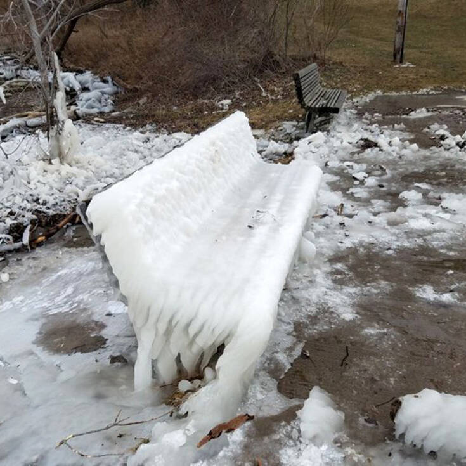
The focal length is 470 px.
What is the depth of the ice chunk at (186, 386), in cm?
252.9
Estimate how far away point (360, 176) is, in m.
5.758
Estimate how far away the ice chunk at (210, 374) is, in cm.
252.7
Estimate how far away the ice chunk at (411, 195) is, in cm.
509.4
